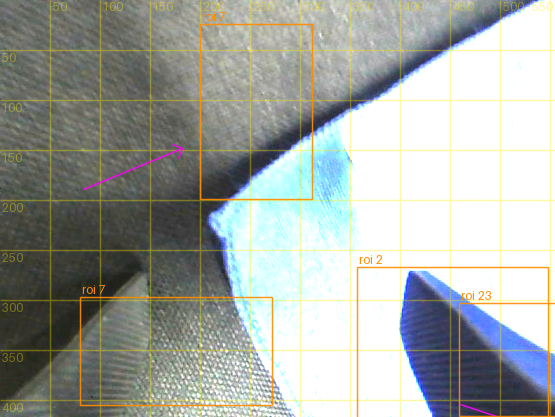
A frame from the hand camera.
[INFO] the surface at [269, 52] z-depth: 13cm.
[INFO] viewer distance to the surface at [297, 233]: 14cm.
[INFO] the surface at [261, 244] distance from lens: 13cm.
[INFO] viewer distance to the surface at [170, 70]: 12cm.
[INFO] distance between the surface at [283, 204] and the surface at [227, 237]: 2cm.
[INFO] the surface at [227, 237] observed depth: 13cm.
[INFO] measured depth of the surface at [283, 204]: 14cm.
